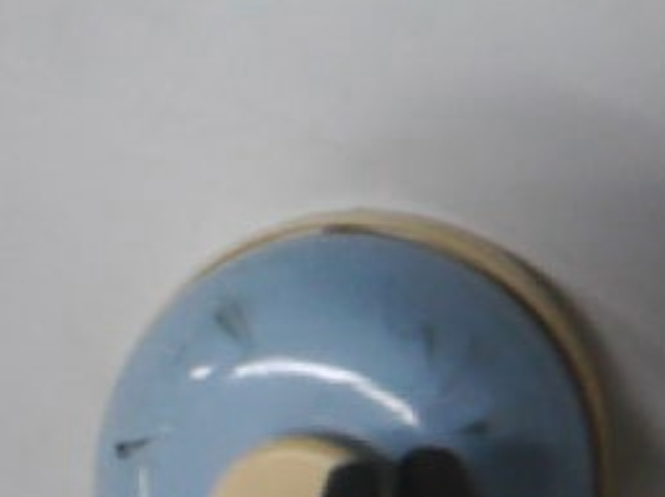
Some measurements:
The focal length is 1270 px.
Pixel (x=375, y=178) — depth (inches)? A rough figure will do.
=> 7 inches
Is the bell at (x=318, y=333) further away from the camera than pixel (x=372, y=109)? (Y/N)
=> N
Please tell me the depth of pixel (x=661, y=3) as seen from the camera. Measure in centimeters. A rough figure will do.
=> 17 centimeters
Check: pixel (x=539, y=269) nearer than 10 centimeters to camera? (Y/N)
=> N
